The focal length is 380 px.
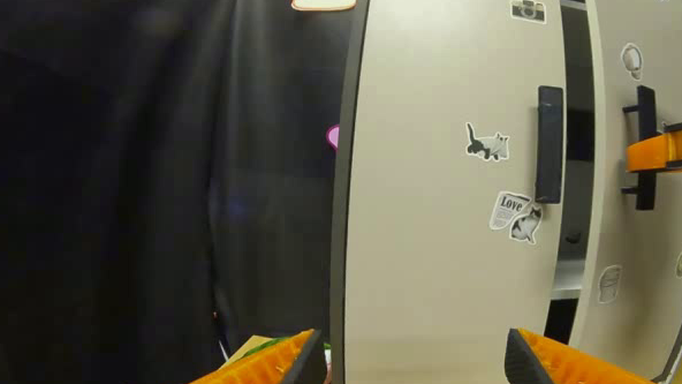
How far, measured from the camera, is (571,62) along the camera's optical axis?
38.7 centimetres

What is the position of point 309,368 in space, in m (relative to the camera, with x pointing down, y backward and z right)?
(0.074, -0.123, -0.015)

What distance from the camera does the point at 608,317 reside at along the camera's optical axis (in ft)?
0.959

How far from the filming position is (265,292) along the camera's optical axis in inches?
35.01

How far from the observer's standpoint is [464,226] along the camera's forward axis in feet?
1.274

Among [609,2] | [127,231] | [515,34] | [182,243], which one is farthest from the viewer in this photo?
[182,243]

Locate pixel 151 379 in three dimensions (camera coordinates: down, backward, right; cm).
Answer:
(45.4, -62.2, -43.3)

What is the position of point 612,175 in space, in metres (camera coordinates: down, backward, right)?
(-0.015, -0.279, 0.253)

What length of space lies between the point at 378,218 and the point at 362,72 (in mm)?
187

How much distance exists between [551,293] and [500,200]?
0.154 m

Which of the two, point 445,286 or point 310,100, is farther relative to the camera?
point 310,100

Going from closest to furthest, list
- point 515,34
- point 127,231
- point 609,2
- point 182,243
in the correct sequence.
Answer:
point 609,2
point 515,34
point 127,231
point 182,243

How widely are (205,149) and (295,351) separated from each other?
81.4 centimetres

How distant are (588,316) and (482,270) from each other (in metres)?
0.137

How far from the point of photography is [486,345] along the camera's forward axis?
39.5 cm

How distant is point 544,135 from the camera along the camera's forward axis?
0.337 m

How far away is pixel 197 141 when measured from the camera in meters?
0.825

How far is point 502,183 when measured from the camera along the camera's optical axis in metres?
0.378

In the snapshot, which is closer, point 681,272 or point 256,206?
point 681,272

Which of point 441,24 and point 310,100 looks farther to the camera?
point 310,100

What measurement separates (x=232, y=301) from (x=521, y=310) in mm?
741

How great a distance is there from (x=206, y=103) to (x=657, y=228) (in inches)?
36.10

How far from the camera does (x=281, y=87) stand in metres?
0.848
